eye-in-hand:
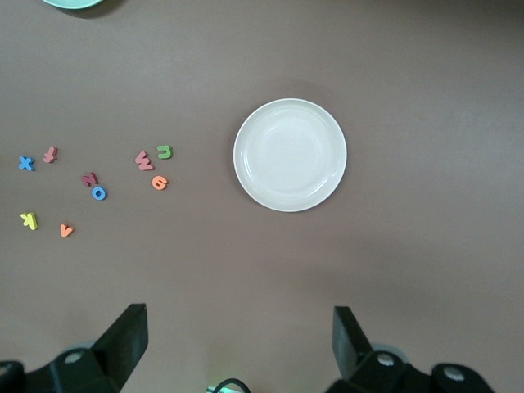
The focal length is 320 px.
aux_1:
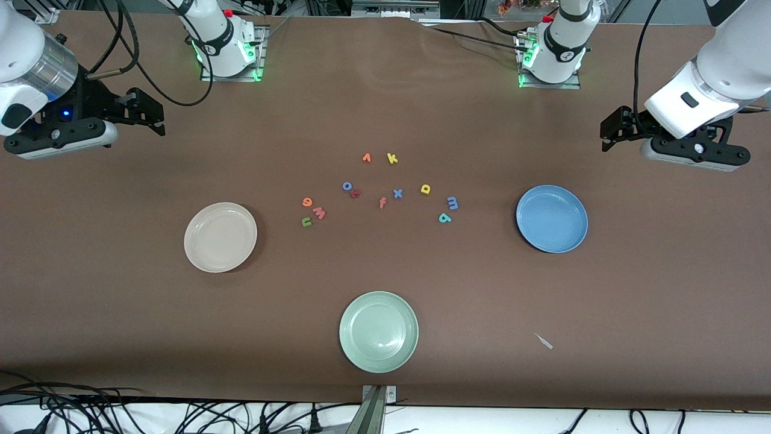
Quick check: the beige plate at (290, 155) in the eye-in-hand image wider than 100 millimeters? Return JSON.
{"estimate": true}
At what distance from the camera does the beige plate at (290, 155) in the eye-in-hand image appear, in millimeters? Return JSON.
{"estimate_mm": 575}
